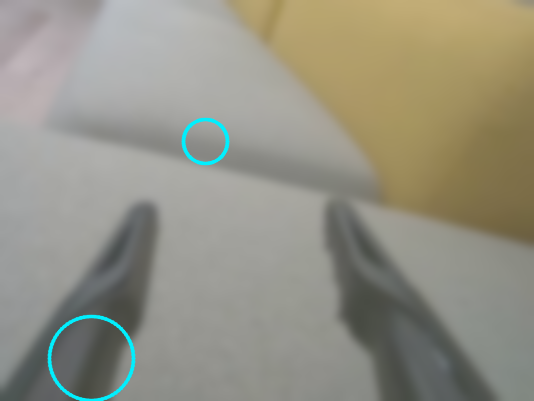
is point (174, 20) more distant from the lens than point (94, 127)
Yes
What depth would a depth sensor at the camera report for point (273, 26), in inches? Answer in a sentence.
The depth of point (273, 26) is 64.6 inches.
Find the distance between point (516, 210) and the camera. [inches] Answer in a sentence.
Judging by eye, point (516, 210) is 30.5 inches from the camera.
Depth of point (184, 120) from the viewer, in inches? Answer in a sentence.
The depth of point (184, 120) is 24.5 inches.
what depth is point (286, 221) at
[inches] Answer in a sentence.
The range from the camera to point (286, 221) is 16.0 inches.
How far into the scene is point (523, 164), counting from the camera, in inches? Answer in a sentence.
From the lens, point (523, 164) is about 28.0 inches away.
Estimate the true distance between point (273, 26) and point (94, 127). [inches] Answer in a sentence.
A straight line from point (273, 26) to point (94, 127) would be 49.3 inches long.
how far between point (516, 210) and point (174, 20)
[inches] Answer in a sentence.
Going straight from point (516, 210) to point (174, 20) covers 35.7 inches.
